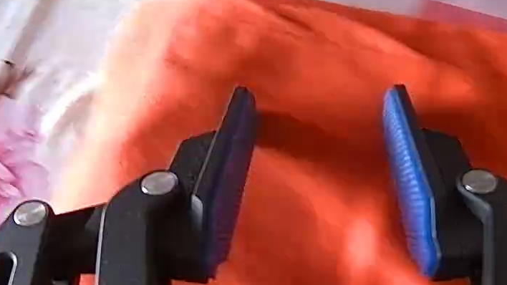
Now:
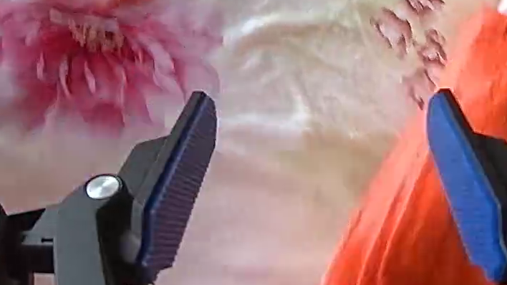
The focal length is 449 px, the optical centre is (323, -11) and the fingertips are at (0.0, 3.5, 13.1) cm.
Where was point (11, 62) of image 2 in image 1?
out of view
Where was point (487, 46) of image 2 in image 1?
[126, 63]
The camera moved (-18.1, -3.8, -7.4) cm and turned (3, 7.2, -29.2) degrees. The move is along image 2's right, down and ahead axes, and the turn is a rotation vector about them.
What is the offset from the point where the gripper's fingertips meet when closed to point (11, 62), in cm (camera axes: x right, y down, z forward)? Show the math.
Match in image 1: out of view, so can't triangulate
Estimated depth ~ 21.1 cm
Right of the camera ~ -18.2 cm
Down from the camera ~ 4.2 cm
From the fingertips = (right, down, depth) - fingertips = (-18.2, 4.2, 21.1) - (0.0, 3.5, 13.1) = (-18.2, 0.7, 8.0) cm
Would the fingertips close on that exact spot? no
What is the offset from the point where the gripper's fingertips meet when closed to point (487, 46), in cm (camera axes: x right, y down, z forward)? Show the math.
Match in image 1: (126, 63)
Lens distortion: significant, but it mostly cancels in the depth
Corrected for the turn = (126, 63) rotated by (-3, -7.2, 29.2) degrees = (37, -36)
Disparity in x = 37 - 487 = -450 px
Pixels from centre = 37 - 323 = -286 px
Depth = (focal length * move right - pixels from centre * move ahead) / disparity = (449 * (-18.1) - (-286) * (-7.4)) / (-450) = (-8126.9 - 2116.4) / (-450) = -10243.3 / (-450) = 22.8 cm
Right of the camera ~ 8.7 cm
Down from the camera ~ 3.1 cm
From the fingertips = (right, down, depth) - fingertips = (8.7, 3.1, 22.8) - (0.0, 3.5, 13.1) = (8.7, -0.4, 9.7) cm
Would the fingertips close on that exact spot? no
